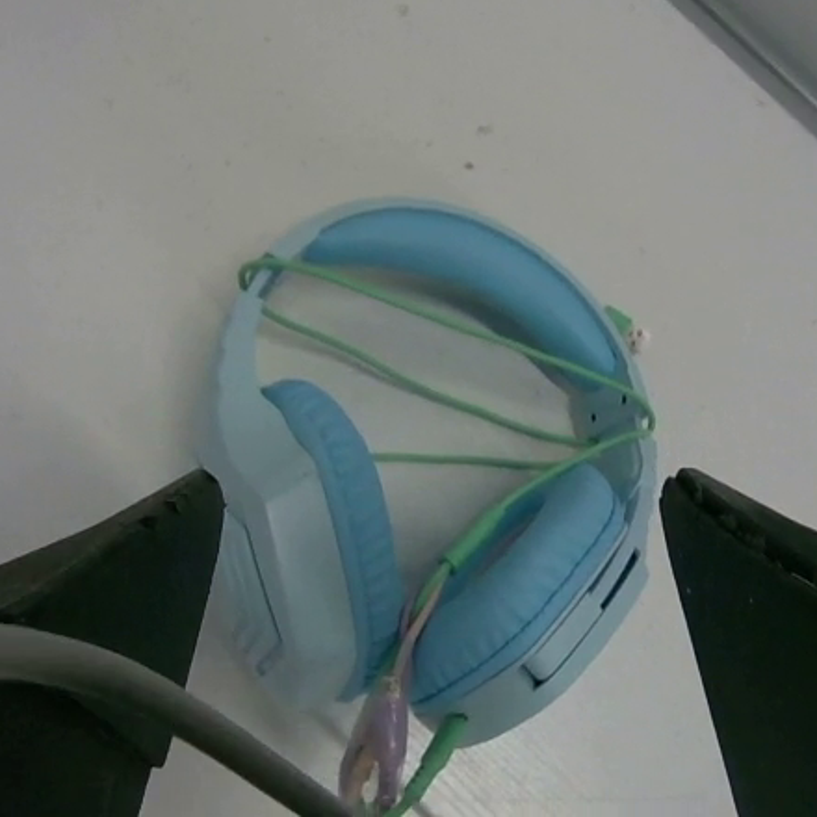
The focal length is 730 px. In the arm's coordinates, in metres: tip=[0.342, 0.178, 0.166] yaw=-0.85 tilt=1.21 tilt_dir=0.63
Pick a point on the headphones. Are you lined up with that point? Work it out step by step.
Headphones: pixel (535, 589)
Spot straight below the gripper: (374, 551)
Offset right in the image: about 0.050 m
Offset up in the image: about -0.012 m
Image right, in the arm's axes = (cos(yaw), sin(yaw)) = (cos(-0.85), sin(-0.85)) = (0.660, -0.751)
Image up, in the arm's axes = (-sin(yaw), cos(yaw)) = (0.751, 0.660)
Move = offset right * image right + offset up * image up = 0.050 * (0.660, -0.751) + (-0.012) * (0.751, 0.660) = (0.024, -0.045) m
Target = tip + move = (0.342, 0.178) + (0.024, -0.045) = (0.366, 0.133) m
Distance to move = sqrt(0.024^2 + (-0.045)^2) = 0.051 m
Lined up (within 0.02 m)? 0.051 >= 0.02, so no
